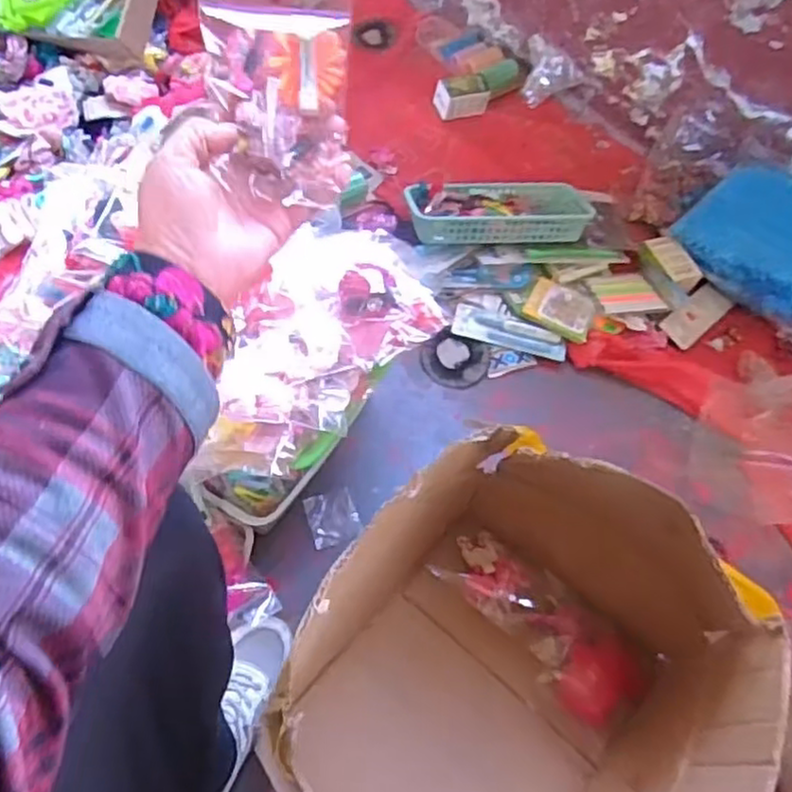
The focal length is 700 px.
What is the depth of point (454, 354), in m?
0.98
